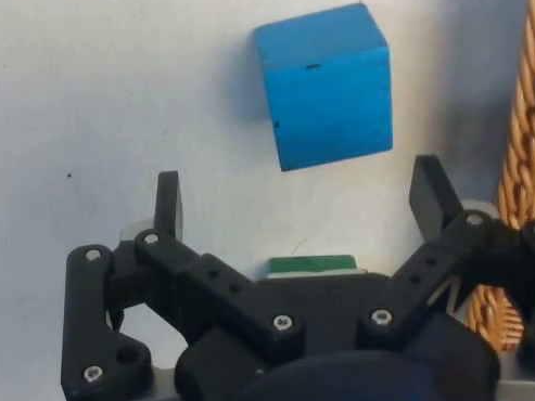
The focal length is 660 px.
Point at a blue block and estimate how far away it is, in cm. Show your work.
Position in the image: (323, 88)
Endpoints: (265, 99), (391, 73)
Apparent size = √((391 - 265)² + (99 - 73)²) = 129 px
Physical size ≈ 5.1 cm
Depth = focal length · physical size / apparent size = 660 · 5.1 / 129 = 26.1 cm
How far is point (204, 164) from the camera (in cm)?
35.4
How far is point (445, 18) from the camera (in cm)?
30.3
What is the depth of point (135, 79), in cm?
32.1
